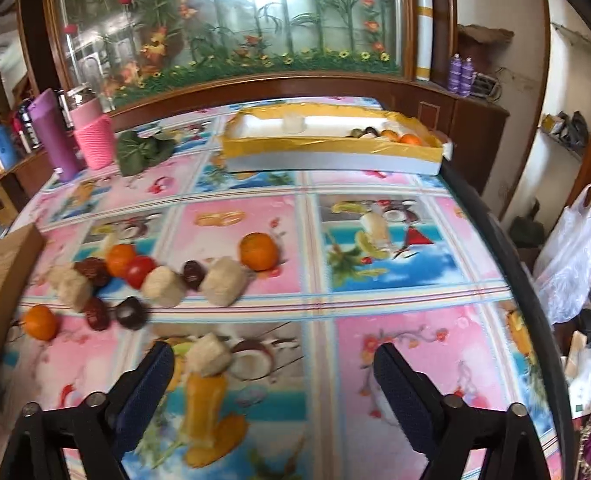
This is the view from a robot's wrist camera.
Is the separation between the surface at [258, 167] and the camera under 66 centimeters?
yes
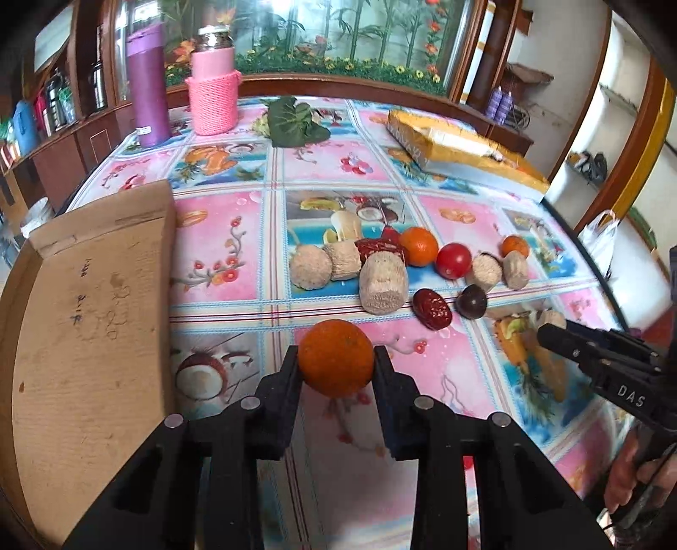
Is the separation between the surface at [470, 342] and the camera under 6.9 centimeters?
no
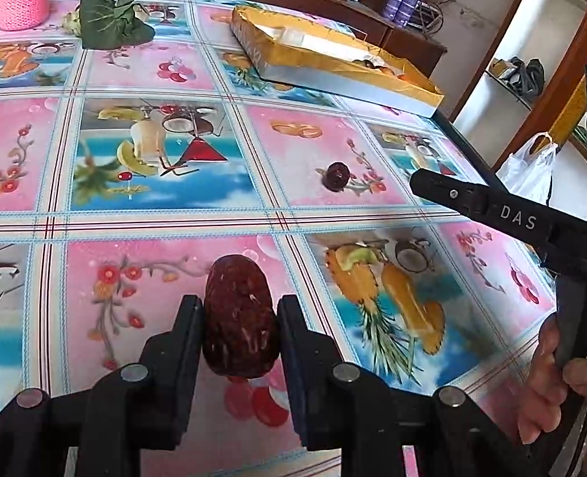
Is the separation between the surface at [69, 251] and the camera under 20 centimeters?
yes
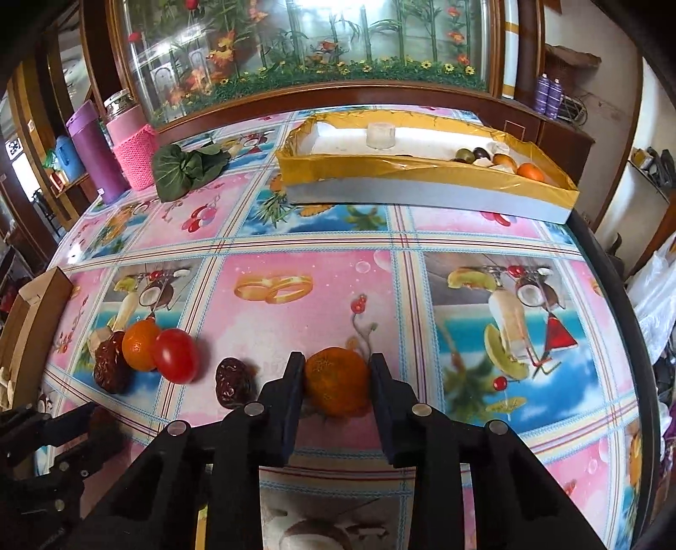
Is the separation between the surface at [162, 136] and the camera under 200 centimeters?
yes
